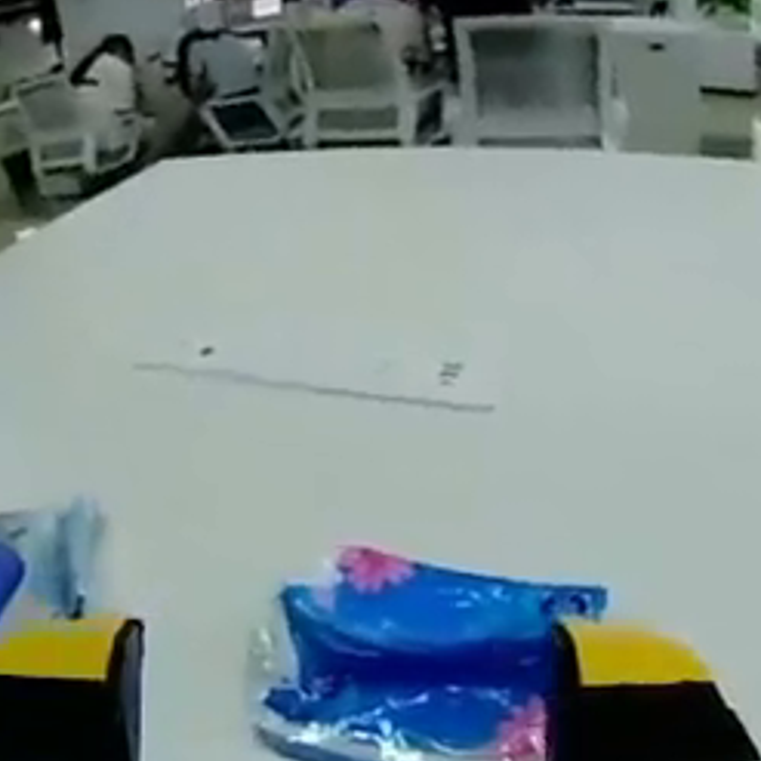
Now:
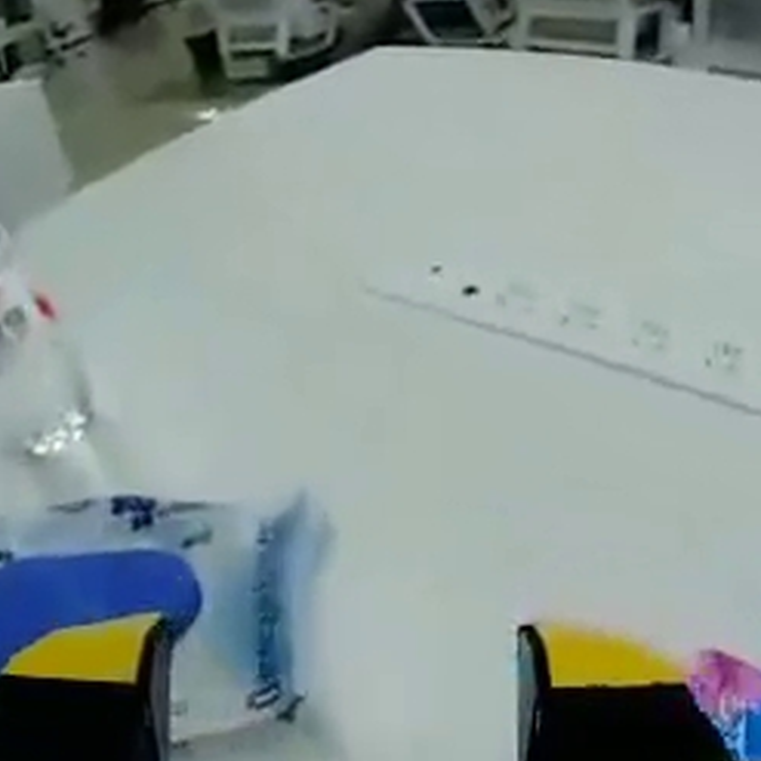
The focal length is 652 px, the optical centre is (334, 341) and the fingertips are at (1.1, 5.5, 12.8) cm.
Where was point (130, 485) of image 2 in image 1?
out of view
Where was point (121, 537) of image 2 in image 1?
out of view
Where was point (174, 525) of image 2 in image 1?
[1, 527]
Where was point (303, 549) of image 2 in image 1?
[83, 529]
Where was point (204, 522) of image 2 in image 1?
[22, 521]
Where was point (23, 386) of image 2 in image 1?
out of view
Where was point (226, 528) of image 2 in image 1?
[36, 523]
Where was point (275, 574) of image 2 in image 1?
[67, 545]
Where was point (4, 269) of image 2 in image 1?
out of view
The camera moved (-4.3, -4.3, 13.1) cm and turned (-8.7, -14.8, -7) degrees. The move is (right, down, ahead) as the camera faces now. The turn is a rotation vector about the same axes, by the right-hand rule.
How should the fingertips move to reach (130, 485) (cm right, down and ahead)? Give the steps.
Same point in image 1: out of view, so can't triangulate
Depth by eye ≈ 31.0 cm
Right of the camera ≈ -10.2 cm
Down from the camera ≈ 7.2 cm
Offset = (right, down, depth) - fingertips = (-10.2, 7.2, 31.0) - (1.1, 5.5, 12.8) = (-11.3, 1.7, 18.2) cm
Would the fingertips close on that exact spot? no
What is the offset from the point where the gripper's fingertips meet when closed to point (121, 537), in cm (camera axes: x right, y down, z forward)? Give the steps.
Same point in image 1: out of view, so can't triangulate
Depth by eye ≈ 27.2 cm
Right of the camera ≈ -9.5 cm
Down from the camera ≈ 8.8 cm
Offset = (right, down, depth) - fingertips = (-9.5, 8.8, 27.2) - (1.1, 5.5, 12.8) = (-10.6, 3.3, 14.4) cm
Would the fingertips close on that exact spot? no
